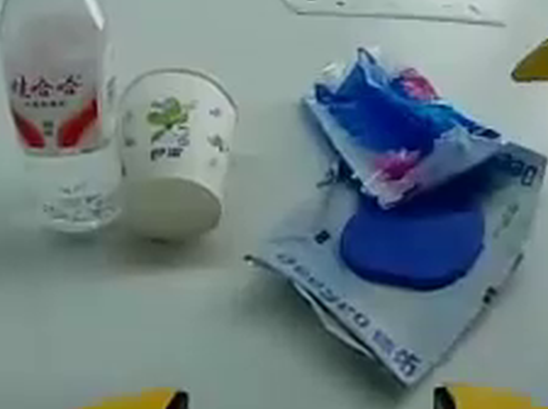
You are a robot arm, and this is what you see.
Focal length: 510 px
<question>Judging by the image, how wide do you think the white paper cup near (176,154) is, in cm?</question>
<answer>5.8 centimeters</answer>
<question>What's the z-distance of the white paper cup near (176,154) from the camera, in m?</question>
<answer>0.250 meters</answer>
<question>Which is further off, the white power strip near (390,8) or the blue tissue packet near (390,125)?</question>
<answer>The white power strip</answer>
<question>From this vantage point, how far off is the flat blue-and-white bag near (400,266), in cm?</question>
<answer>27.5 centimeters</answer>
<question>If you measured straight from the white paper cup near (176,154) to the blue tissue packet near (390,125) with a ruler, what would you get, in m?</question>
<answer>0.151 meters</answer>
